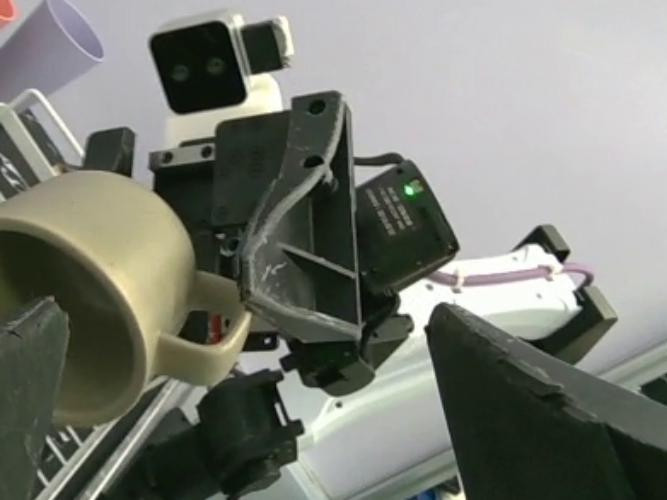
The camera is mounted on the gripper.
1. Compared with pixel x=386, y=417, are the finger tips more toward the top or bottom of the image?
Top.
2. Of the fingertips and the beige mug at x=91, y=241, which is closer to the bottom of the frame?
The fingertips.
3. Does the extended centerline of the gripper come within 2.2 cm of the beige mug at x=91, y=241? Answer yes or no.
No.
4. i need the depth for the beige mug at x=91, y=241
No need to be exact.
About 17 cm.
